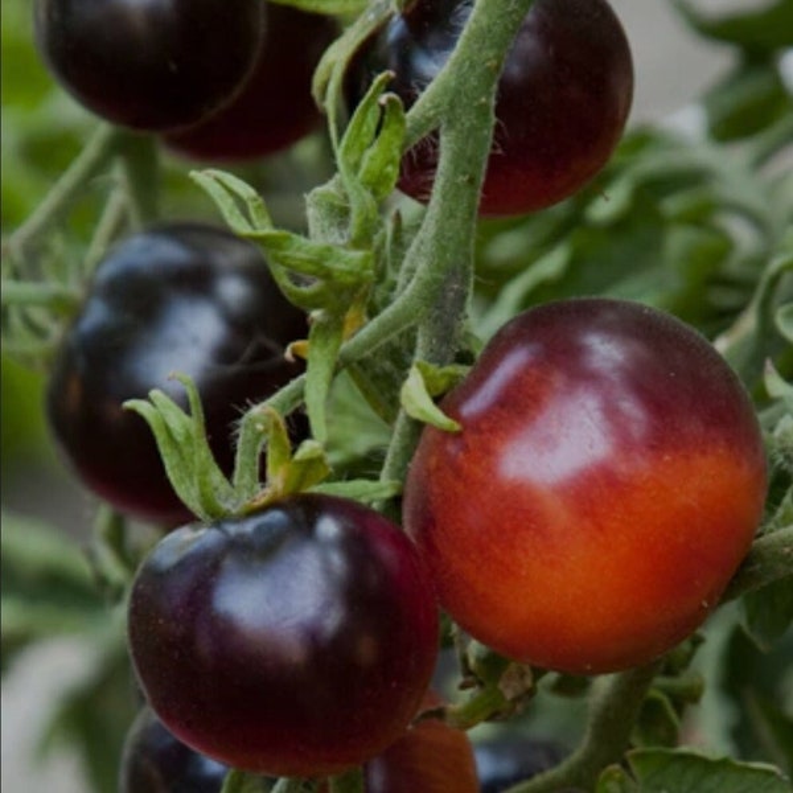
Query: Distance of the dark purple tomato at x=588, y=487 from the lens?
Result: 43.0cm
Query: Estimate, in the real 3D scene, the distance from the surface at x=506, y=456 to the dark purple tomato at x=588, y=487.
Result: 1.2cm
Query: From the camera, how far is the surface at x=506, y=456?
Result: 43.2cm
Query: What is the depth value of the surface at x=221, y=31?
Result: 51.9cm
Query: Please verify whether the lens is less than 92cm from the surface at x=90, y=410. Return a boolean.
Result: True
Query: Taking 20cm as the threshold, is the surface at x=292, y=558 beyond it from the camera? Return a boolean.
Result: True
